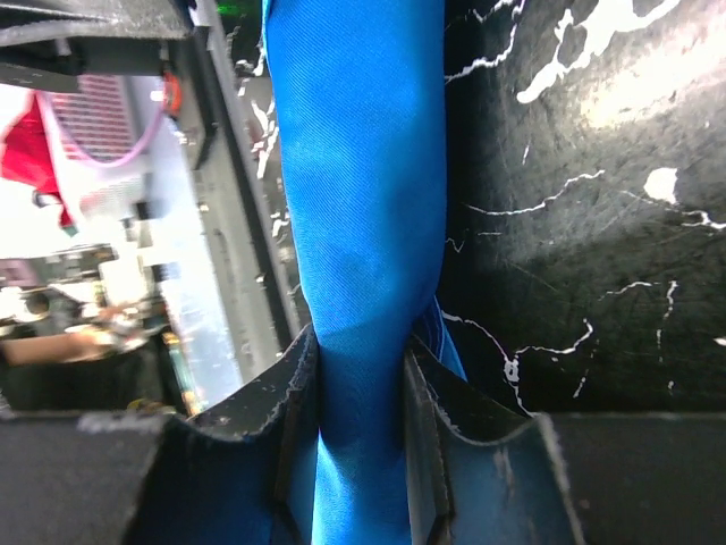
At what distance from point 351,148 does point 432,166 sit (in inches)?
0.81

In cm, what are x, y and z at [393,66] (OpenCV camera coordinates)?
(0.6, -4.8, 10.0)

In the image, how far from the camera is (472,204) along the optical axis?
11.6 centimetres

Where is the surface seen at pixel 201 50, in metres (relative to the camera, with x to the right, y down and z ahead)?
(-0.110, -0.151, 0.292)

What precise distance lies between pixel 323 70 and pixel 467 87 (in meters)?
0.035

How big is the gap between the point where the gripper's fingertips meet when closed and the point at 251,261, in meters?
0.166

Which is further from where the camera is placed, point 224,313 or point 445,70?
point 224,313

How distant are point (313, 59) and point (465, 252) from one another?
0.204 ft

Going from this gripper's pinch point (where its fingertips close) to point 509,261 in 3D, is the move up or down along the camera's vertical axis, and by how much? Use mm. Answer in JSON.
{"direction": "up", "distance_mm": 23}

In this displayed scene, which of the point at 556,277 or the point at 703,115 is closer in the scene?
the point at 703,115

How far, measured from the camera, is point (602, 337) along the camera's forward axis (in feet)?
0.302

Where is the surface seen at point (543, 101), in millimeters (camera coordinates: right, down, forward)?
(37, -37, 93)

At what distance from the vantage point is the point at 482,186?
0.112m

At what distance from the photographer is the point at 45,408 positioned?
84.2 cm

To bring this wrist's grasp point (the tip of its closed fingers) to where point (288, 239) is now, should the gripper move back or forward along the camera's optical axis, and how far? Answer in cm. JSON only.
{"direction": "forward", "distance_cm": 8.4}

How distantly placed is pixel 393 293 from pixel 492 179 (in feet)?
0.122

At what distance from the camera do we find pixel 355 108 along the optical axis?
0.103 metres

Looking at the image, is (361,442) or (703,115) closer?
(703,115)

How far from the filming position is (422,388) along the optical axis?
0.301 ft

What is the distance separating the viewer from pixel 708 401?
3.03 inches

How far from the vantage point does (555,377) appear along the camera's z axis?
10.4 cm

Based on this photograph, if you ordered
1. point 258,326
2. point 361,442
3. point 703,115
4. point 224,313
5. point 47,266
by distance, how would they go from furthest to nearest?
1. point 47,266
2. point 224,313
3. point 258,326
4. point 361,442
5. point 703,115

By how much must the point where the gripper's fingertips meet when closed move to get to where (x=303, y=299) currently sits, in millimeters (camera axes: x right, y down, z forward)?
(-32, -8, 83)

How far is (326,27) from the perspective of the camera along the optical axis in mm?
101

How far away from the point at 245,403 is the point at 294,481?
0.054 feet

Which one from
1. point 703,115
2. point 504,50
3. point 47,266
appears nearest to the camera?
point 703,115

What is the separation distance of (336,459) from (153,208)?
66.7 cm
